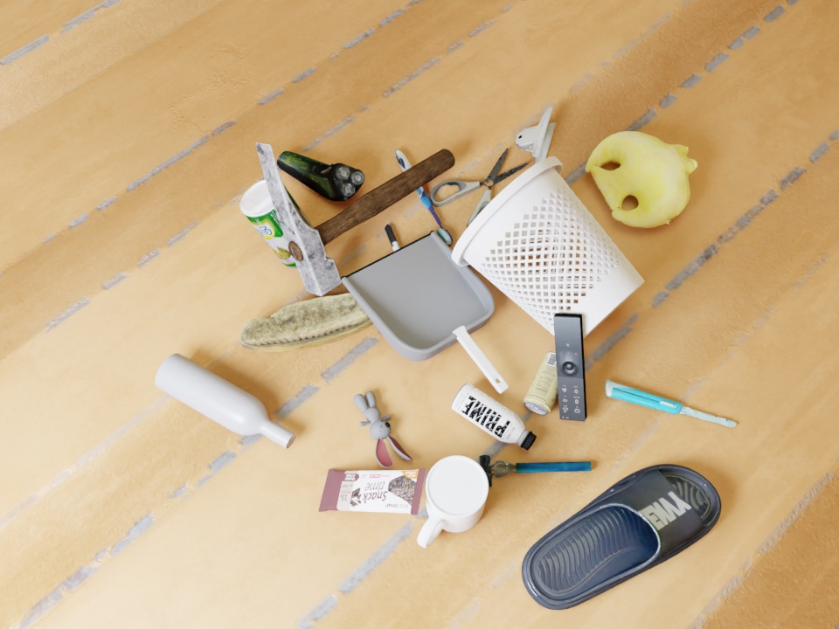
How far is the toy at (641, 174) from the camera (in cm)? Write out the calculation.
Edge pixels: (585, 167), (697, 167)
True span across the line of sight ≈ 16.7 cm
Span in pixels = 697 − 585 = 112 px
Focal length ≈ 800 px
Depth = focal length × true span / span in pixels = 800 × 16.7 / 112 = 119.3 cm
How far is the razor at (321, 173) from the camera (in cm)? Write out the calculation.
Edge pixels: (277, 163), (363, 184)
True span across the line of sight ≈ 13.2 cm
Span in pixels = √((363 − 277)² + (184 − 163)²) = 89 px
Depth = focal length × true span / span in pixels = 800 × 13.2 / 89 = 118.7 cm
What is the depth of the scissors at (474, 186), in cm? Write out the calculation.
Edge pixels: (466, 224), (531, 160)
True span across the line of sight ≈ 13.7 cm
Span in pixels = √((531 − 466)² + (224 − 160)²) = 91 px
Depth = focal length × true span / span in pixels = 800 × 13.7 / 91 = 120.4 cm
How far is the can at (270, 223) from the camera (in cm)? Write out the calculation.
Edge pixels: (259, 180), (292, 268)
True span across the line of sight ≈ 13.0 cm
Span in pixels = √((292 − 259)² + (268 − 180)²) = 94 px
Depth = focal length × true span / span in pixels = 800 × 13.0 / 94 = 110.6 cm
